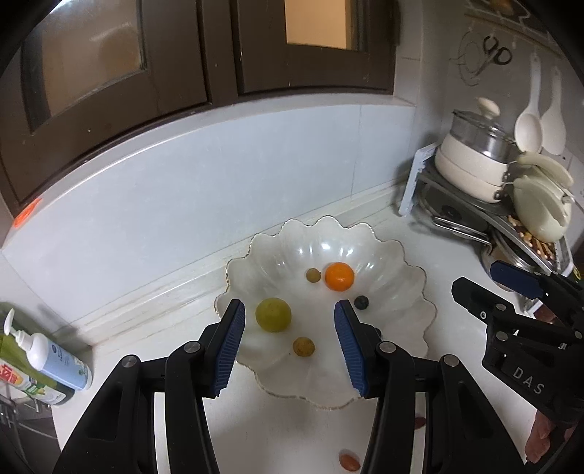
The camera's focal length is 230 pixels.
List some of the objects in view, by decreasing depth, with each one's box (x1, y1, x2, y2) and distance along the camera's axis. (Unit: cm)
1. orange fruit: [325, 262, 354, 292], 32.0 cm
2. dark blueberry: [354, 295, 369, 310], 30.6 cm
3. green round fruit: [255, 298, 292, 332], 27.2 cm
4. white scalloped bowl: [215, 216, 436, 409], 26.2 cm

